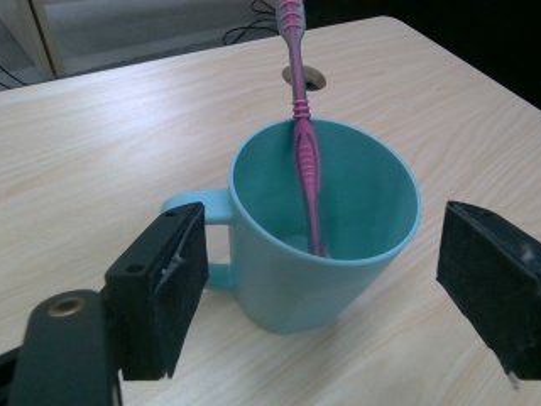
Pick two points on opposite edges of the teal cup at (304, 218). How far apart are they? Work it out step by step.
Real size ≈ 12.2 cm
Endpoints: (213, 289), (391, 152)
Size in pixels = √((391 - 213)² + (289 - 152)²) = 225 px
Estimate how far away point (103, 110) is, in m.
0.31
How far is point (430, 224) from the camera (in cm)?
29.8
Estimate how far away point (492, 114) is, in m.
0.43
